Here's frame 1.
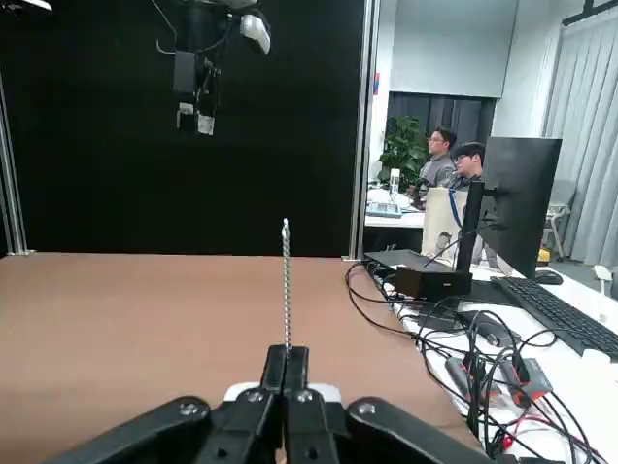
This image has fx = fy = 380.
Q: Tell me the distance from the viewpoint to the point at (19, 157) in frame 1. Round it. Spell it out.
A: one hundred nineteen centimetres
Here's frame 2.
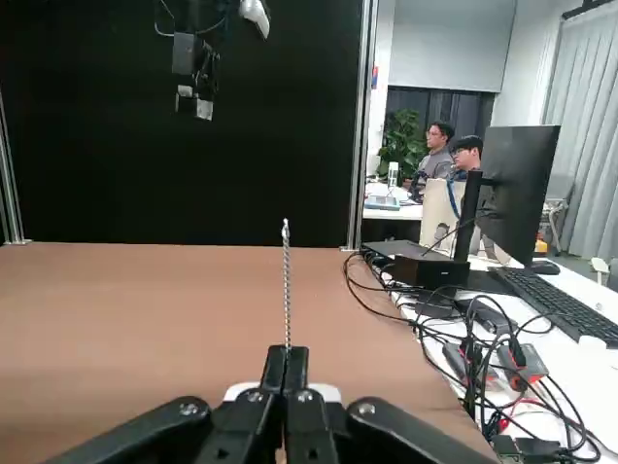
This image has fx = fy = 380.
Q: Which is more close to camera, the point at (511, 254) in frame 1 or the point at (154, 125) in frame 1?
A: the point at (511, 254) in frame 1
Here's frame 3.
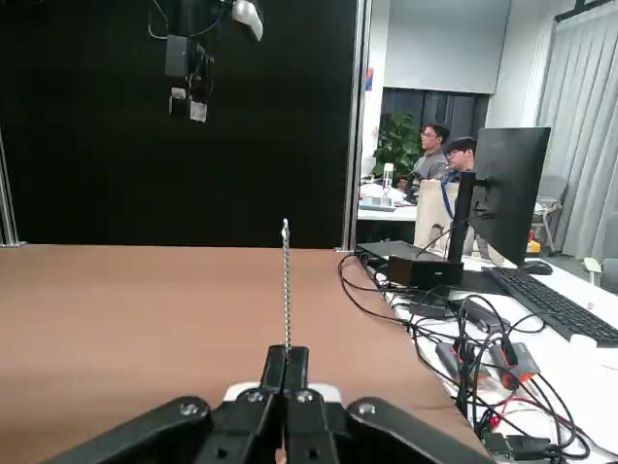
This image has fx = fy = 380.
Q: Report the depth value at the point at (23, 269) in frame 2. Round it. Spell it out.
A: one hundred two centimetres
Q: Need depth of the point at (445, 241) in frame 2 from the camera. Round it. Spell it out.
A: one hundred forty-one centimetres
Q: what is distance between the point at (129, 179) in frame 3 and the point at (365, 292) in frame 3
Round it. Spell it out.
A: eighty-five centimetres
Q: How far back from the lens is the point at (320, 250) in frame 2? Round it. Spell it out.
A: one hundred thirty-three centimetres
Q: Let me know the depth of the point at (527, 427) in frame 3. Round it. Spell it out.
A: fifty-five centimetres
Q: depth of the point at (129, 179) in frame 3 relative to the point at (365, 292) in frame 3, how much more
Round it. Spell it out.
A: twenty-four centimetres
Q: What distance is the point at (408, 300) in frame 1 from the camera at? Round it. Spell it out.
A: one hundred one centimetres
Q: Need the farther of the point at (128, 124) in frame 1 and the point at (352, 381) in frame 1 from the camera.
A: the point at (128, 124) in frame 1
